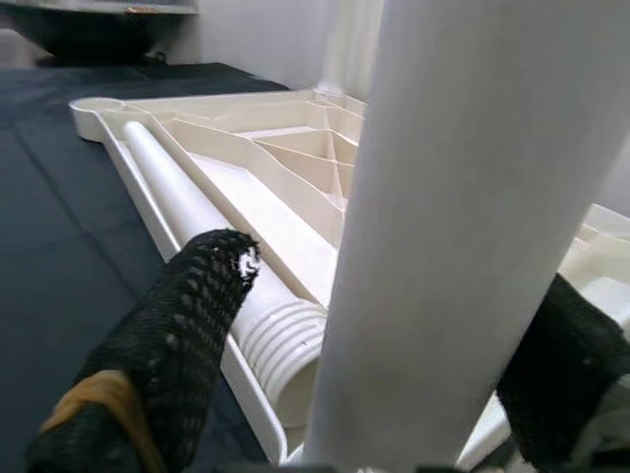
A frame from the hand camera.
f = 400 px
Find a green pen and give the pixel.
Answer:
not in view
What depth does the camera see the upright white table leg at pixel column 463, row 196 at? (Unit: millimetres)
Answer:
55 mm
